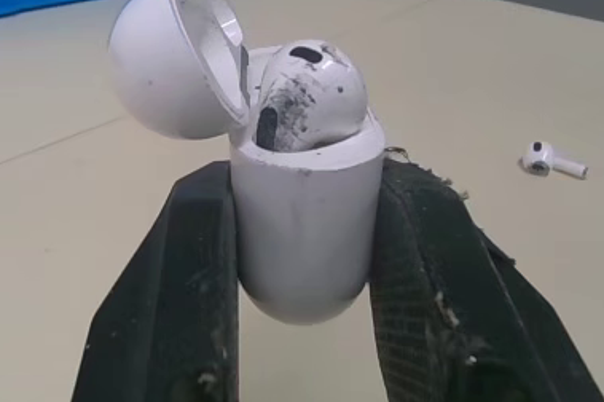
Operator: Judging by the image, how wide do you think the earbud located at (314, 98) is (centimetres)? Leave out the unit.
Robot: 1.3
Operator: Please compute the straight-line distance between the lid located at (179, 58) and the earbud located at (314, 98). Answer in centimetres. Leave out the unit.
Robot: 1.7
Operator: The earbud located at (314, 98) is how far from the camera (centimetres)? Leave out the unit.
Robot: 7.5
